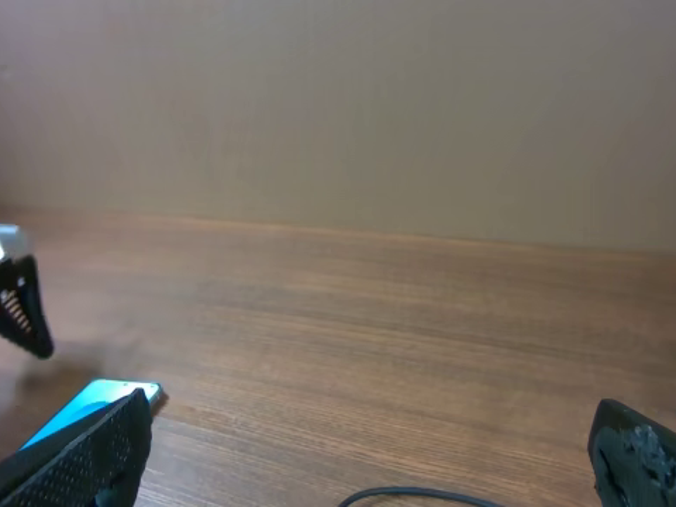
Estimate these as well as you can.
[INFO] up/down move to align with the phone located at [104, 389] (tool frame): 185 mm down
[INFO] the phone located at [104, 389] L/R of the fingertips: Left
